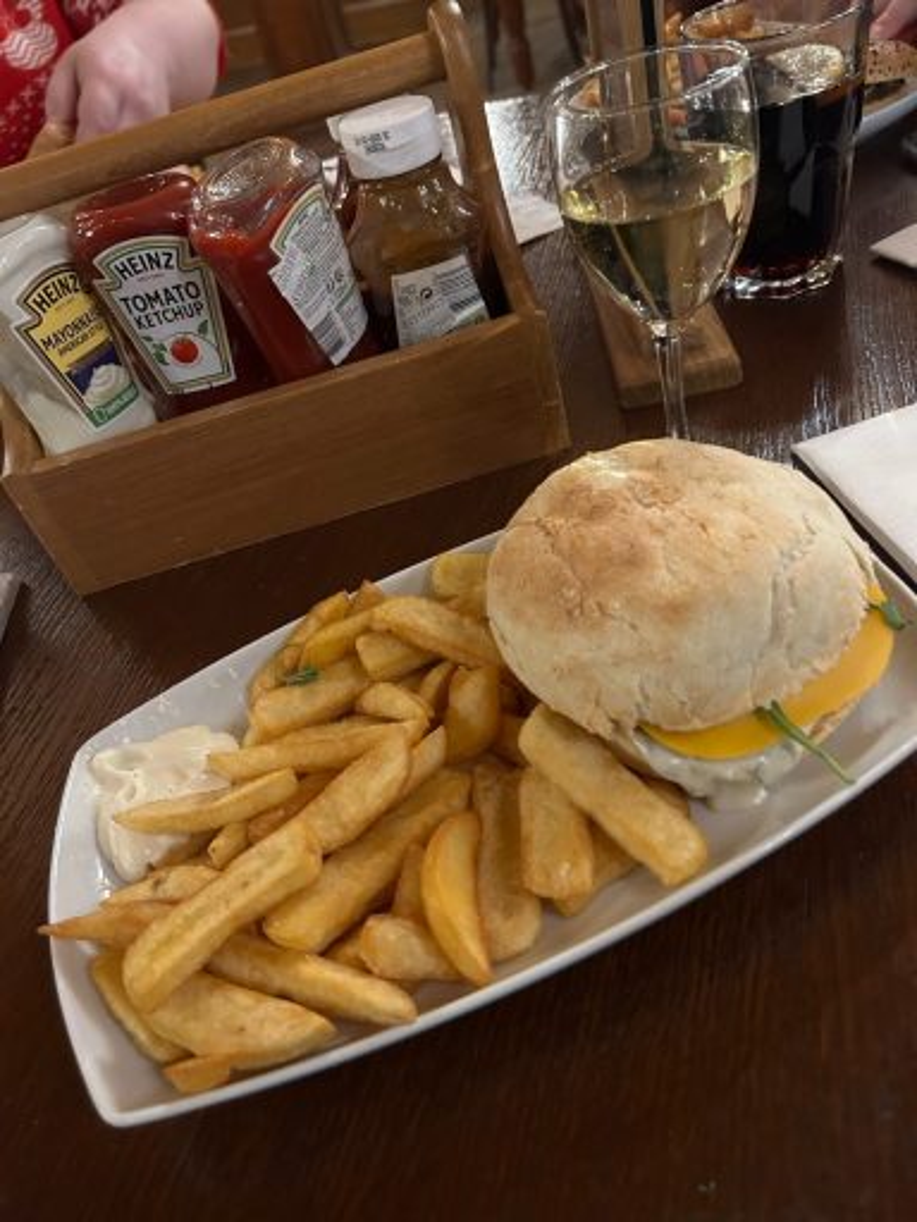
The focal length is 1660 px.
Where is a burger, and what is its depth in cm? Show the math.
Position in the image: (688, 612)
Opposite edges: (502, 535), (875, 683)
Apparent span = √((875 − 502)² + (683 − 535)²) = 401 px
Actual span ≈ 12.3 cm
Distance from the camera = focal length × actual span ÷ apparent span = 1660 × 12.3 ÷ 401 = 50.9 cm
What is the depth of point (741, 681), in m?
0.501
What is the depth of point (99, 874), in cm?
55.5
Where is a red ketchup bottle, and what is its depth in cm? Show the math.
Position in the image: (165, 294)
Opposite edges: (108, 189), (223, 402)
Apparent span = √((223 − 108)² + (402 − 189)²) = 242 px
Actual span ≈ 9.4 cm
Distance from the camera = focal length × actual span ÷ apparent span = 1660 × 9.4 ÷ 242 = 64.5 cm
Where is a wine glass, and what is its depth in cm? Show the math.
Position in the image: (657, 182)
Opposite edges: (653, 48), (672, 435)
Apparent span = √((672 − 653)² + (435 − 48)²) = 387 px
Actual span ≈ 14.0 cm
Distance from the camera = focal length × actual span ÷ apparent span = 1660 × 14.0 ÷ 387 = 60.1 cm
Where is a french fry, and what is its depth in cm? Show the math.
Position in the image: (311, 982)
Opposite edges: (216, 953), (416, 1015)
Apparent span = √((416 − 216)² + (1015 − 953)²) = 209 px
Actual span ≈ 6.2 cm
Distance from the camera = focal length × actual span ÷ apparent span = 1660 × 6.2 ÷ 209 = 49.2 cm
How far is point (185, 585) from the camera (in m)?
0.694
